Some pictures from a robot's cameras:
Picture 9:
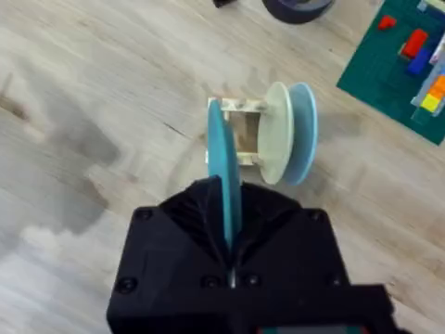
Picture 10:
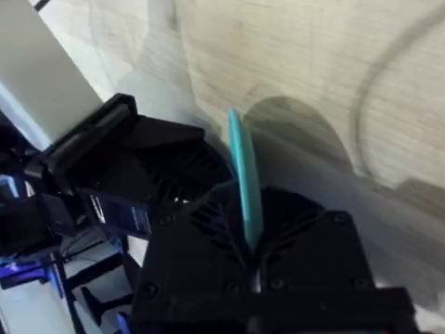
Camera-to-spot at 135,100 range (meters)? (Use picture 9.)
0.438
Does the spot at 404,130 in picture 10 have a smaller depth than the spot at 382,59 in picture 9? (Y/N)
Y
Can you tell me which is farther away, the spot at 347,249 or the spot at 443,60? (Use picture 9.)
spot at 347,249
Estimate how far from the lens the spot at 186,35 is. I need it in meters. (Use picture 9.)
0.432
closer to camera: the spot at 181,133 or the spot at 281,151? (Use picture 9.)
spot at 281,151
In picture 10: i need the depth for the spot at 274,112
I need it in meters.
0.211
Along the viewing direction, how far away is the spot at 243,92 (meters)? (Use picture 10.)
0.227
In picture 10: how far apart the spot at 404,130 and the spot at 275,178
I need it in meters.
0.095
